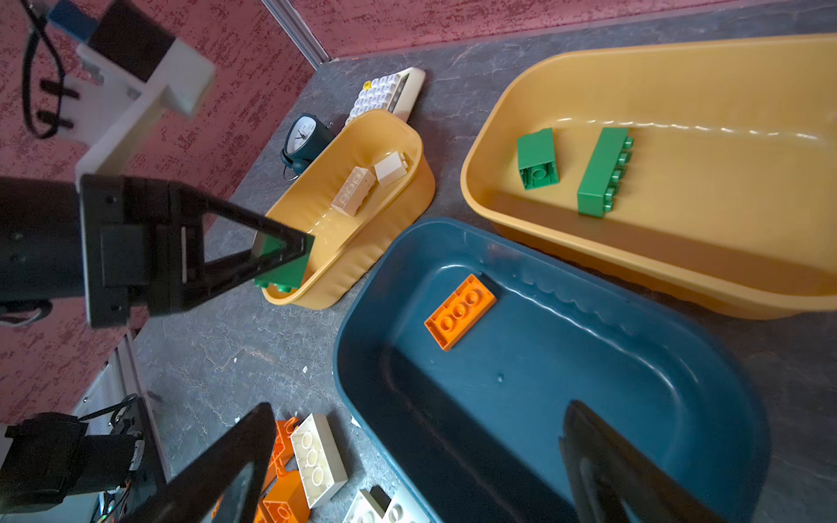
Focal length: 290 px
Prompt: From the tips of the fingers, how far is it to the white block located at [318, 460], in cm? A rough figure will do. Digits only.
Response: 23

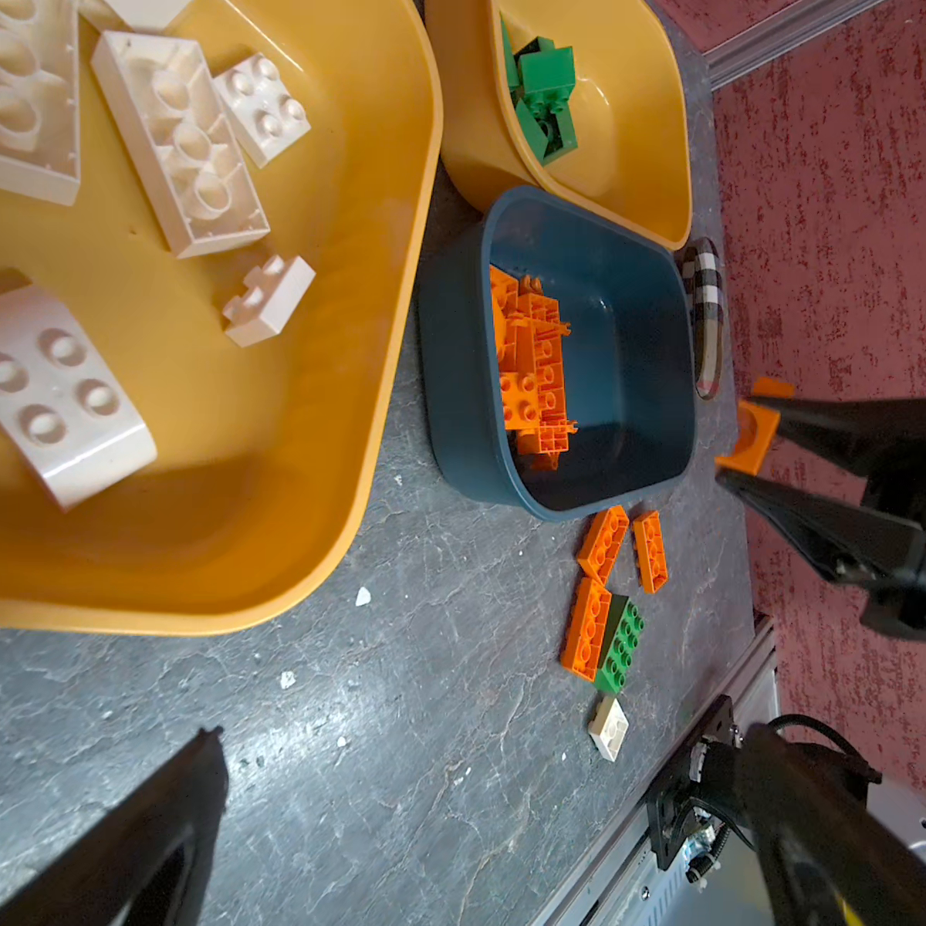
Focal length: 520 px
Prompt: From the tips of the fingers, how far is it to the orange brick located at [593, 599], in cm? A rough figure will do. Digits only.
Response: 32

